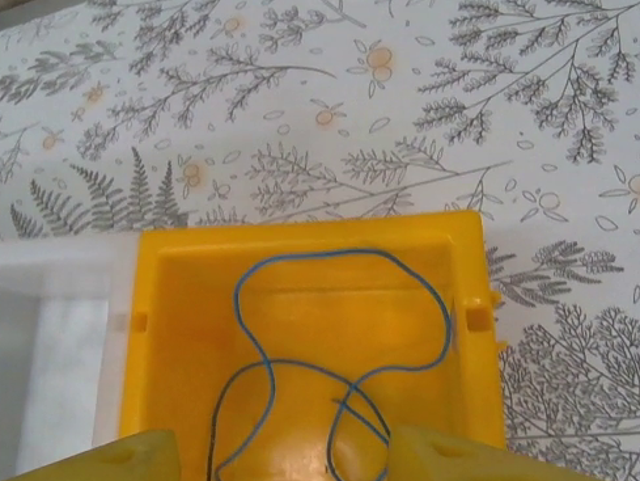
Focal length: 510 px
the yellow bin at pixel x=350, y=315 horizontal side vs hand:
Right
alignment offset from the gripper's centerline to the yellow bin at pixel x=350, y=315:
Right: 0.033 m / down: 0.053 m
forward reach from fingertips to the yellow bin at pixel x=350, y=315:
0.133 m
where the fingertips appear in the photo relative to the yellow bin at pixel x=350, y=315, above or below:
Below
